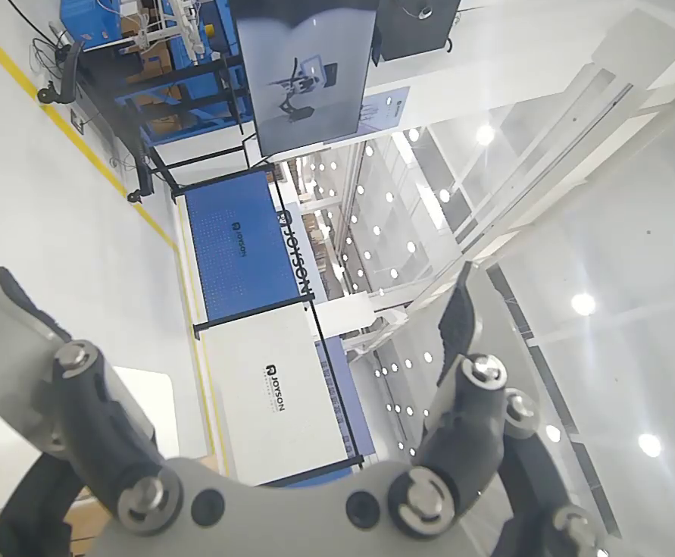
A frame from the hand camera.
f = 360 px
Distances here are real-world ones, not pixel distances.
- So how far is the spot at pixel (607, 64) from the spot at pixel (194, 131)? Round it.
- 13 ft
- Give me the range from the camera to the spot at pixel (270, 33). Round it.
- 6 ft
- How much farther off is the spot at pixel (601, 130) than the spot at pixel (194, 131)? Round it.
- 5 ft
- Estimate the distance between the camera and the spot at pixel (329, 389). Round it.
- 10 ft
- Which is further into the scene, the spot at pixel (660, 243) or the spot at pixel (233, 533)?
- The spot at pixel (660, 243)
- how far between the spot at pixel (601, 130) and the spot at pixel (270, 33)
Round it.
- 14 ft
- Report the point-to-point distance between the spot at pixel (660, 243) and the spot at pixel (233, 533). Round it.
- 19 ft
